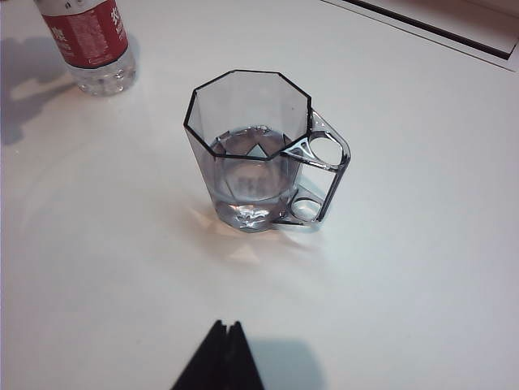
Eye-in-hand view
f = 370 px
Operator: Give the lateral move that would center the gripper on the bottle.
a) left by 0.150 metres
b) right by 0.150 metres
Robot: a
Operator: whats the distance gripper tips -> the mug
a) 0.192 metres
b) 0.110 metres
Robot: a
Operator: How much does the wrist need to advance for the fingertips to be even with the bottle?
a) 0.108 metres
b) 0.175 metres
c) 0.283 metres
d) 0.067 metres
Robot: c
